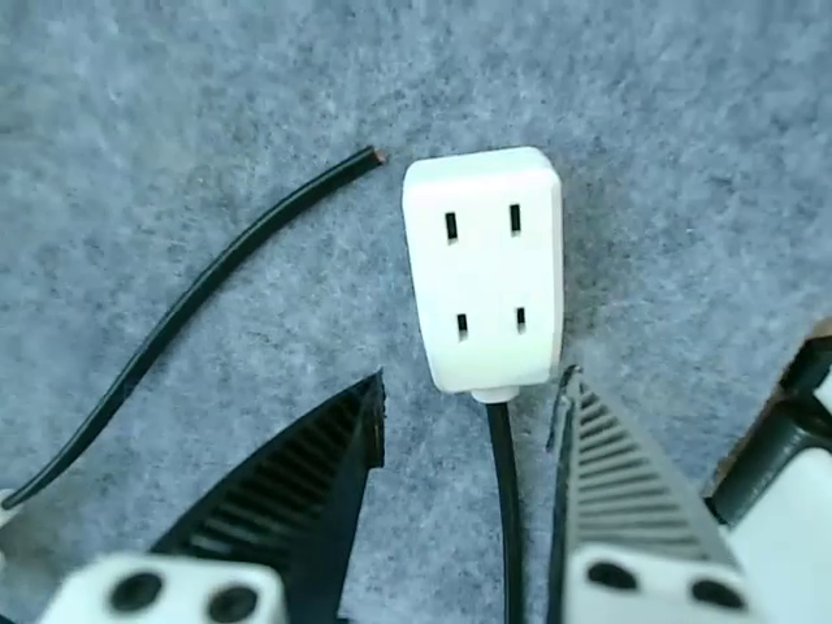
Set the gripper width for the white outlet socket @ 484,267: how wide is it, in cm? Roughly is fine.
That'd be about 3 cm.
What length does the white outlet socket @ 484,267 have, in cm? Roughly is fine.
I'd say 5 cm.
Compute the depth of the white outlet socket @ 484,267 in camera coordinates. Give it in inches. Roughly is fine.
Approximately 4 in.
